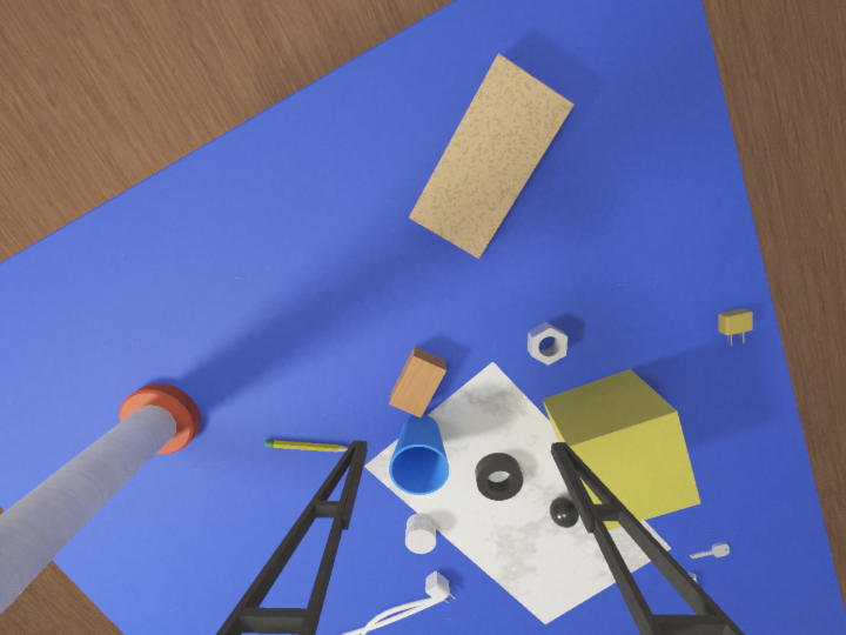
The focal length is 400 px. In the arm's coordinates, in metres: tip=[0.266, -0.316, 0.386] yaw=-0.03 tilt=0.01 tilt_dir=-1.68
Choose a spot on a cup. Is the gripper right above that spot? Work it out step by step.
Cup: at (420, 462)
Going straight down, the gripper lands at: (439, 272)
Error right in the picture ≈ -0.022 m
Error up in the picture ≈ -0.225 m
Picture right, in the arm's axes = (cos(yaw), sin(yaw)) = (cos(-0.03), sin(-0.03)) = (1.000, -0.030)
Picture up, in the arm's axes = (-sin(yaw), cos(yaw)) = (0.030, 1.000)
Move = error right * picture right + error up * picture up = -0.022 * (1.000, -0.030) + (-0.225) * (0.030, 1.000) = (-0.029, -0.224) m
Target = tip + move = (0.266, -0.316) + (-0.029, -0.224) = (0.237, -0.540) m
Distance to move = sqrt((-0.029)^2 + (-0.224)^2) = 0.226 m
Lined up (within 0.02 m)? 0.226 >= 0.02, so no
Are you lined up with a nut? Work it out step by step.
Nut: at (550, 352)
Going straight down, the gripper lands at: (439, 272)
Error right in the picture ≈ 0.128 m
Error up in the picture ≈ -0.090 m
Picture right, in the arm's axes = (cos(yaw), sin(yaw)) = (cos(-0.03), sin(-0.03)) = (1.000, -0.030)
Picture up, in the arm's axes = (-sin(yaw), cos(yaw)) = (0.030, 1.000)
Move = error right * picture right + error up * picture up = 0.128 * (1.000, -0.030) + (-0.090) * (0.030, 1.000) = (0.125, -0.094) m
Target = tip + move = (0.266, -0.316) + (0.125, -0.094) = (0.391, -0.410) m
Distance to move = sqrt(0.125^2 + (-0.094)^2) = 0.156 m
Lined up (within 0.02 m)? 0.156 >= 0.02, so no
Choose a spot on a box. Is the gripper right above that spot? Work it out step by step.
Box: at (490, 156)
Going straight down, the gripper lands at: (439, 272)
Error right in the picture ≈ 0.047 m
Error up in the picture ≈ 0.116 m
Picture right, in the arm's axes = (cos(yaw), sin(yaw)) = (cos(-0.03), sin(-0.03)) = (1.000, -0.030)
Picture up, in the arm's axes = (-sin(yaw), cos(yaw)) = (0.030, 1.000)
Move = error right * picture right + error up * picture up = 0.047 * (1.000, -0.030) + 0.116 * (0.030, 1.000) = (0.050, 0.115) m
Target = tip + move = (0.266, -0.316) + (0.050, 0.115) = (0.316, -0.201) m
Distance to move = sqrt(0.050^2 + 0.115^2) = 0.125 m
Lined up (within 0.02 m)? 0.125 >= 0.02, so no
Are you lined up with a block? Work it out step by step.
Block: at (417, 382)
Going straight down, the gripper lands at: (439, 272)
Error right in the picture ≈ -0.024 m
Error up in the picture ≈ -0.121 m
Picture right, in the arm's axes = (cos(yaw), sin(yaw)) = (cos(-0.03), sin(-0.03)) = (1.000, -0.030)
Picture up, in the arm's axes = (-sin(yaw), cos(yaw)) = (0.030, 1.000)
Move = error right * picture right + error up * picture up = -0.024 * (1.000, -0.030) + (-0.121) * (0.030, 1.000) = (-0.028, -0.120) m
Target = tip + move = (0.266, -0.316) + (-0.028, -0.120) = (0.238, -0.436) m
Distance to move = sqrt((-0.028)^2 + (-0.120)^2) = 0.123 m
Lined up (within 0.02 m)? 0.123 >= 0.02, so no
